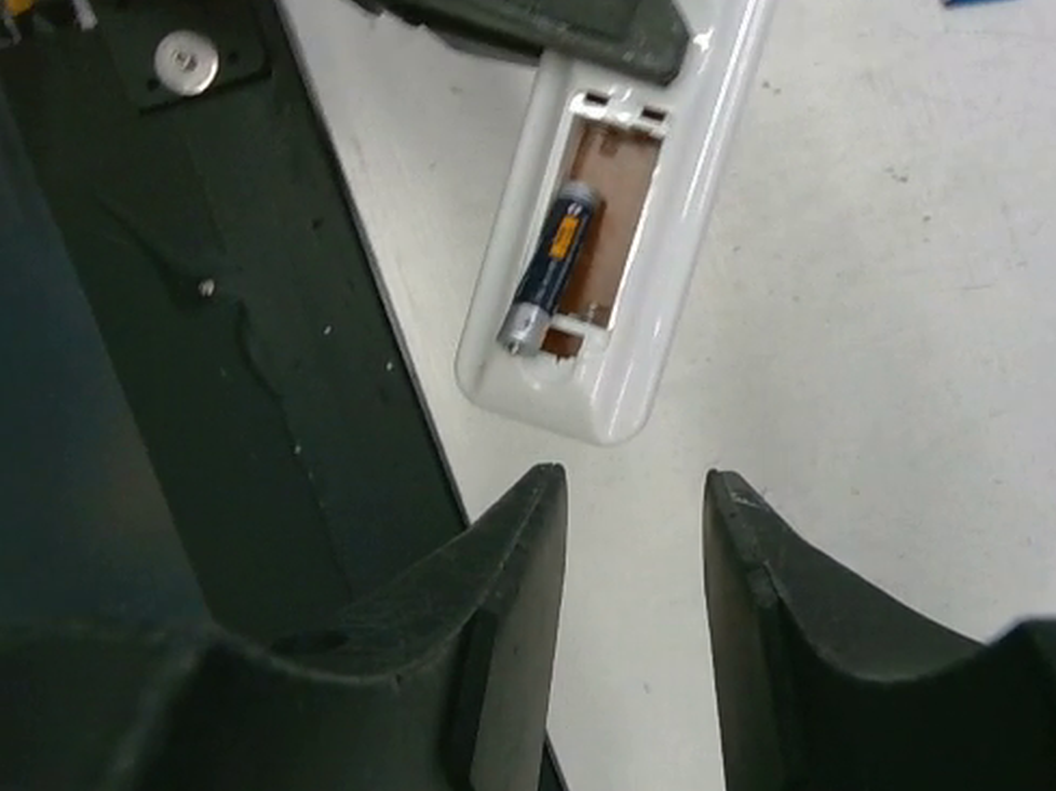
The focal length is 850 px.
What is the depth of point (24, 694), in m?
0.032
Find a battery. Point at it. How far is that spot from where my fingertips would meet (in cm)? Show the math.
Where the fingertips would meet: pixel (630, 487), depth ≈ 14.9 cm
Battery: pixel (573, 210), depth ≈ 19.3 cm
Forward = object depth − fingertip depth = 19.3 − 14.9 = 4.4 cm
Right of the fingertips ≈ -1.4 cm
Down from the fingertips ≈ -5.7 cm
Total distance = √(forward² + right² + down²) = √(4.4² + (-1.4)² + (-5.7)²) = 7.3 cm
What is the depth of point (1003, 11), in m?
0.435
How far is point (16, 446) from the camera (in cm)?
41.5
